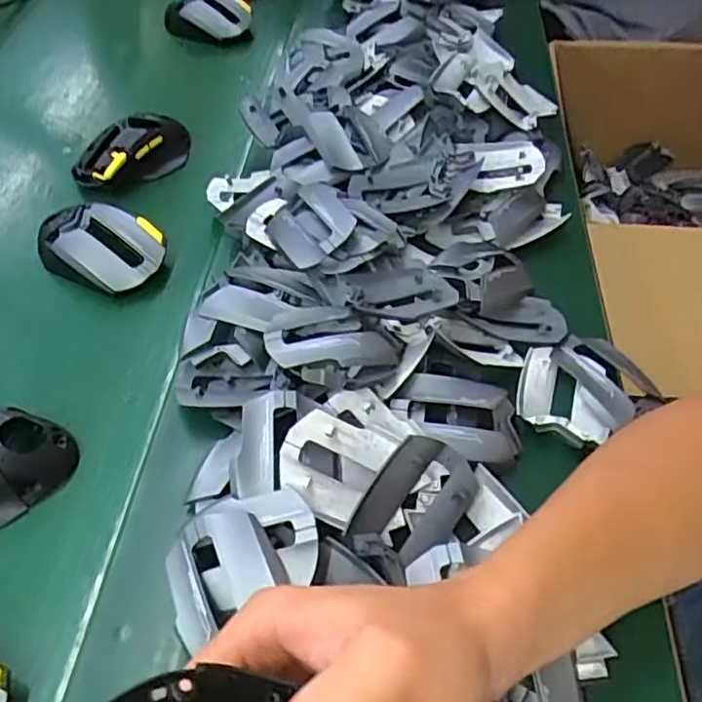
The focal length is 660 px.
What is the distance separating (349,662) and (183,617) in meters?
0.16

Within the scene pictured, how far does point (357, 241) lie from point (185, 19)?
47.1 centimetres

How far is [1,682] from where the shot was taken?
310mm

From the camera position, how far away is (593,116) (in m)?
0.83

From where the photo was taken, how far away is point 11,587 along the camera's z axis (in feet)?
1.22

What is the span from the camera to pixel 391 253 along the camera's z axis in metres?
0.49

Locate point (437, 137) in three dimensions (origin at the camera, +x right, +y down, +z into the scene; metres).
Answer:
(0.071, -0.175, 0.541)

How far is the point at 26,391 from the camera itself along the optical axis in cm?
45.0

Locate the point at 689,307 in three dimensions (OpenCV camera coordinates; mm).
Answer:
(329, -42, 639)

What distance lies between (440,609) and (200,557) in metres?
0.15

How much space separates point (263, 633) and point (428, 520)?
0.16m

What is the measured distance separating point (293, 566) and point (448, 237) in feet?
0.99

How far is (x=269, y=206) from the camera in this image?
518 mm

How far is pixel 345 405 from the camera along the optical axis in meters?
0.40

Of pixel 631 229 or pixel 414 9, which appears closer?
pixel 631 229

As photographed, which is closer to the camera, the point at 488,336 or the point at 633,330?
the point at 488,336

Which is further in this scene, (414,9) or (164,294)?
(414,9)

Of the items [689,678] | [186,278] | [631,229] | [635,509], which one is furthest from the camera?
[631,229]

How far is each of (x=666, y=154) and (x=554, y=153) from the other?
393 mm

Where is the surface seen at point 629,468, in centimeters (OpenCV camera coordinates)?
(13.4, 5.7, 31.8)

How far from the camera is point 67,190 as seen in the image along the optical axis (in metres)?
0.58

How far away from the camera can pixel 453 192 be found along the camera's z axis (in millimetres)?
520

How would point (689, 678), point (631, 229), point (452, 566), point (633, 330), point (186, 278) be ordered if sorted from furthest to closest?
point (633, 330)
point (631, 229)
point (186, 278)
point (689, 678)
point (452, 566)
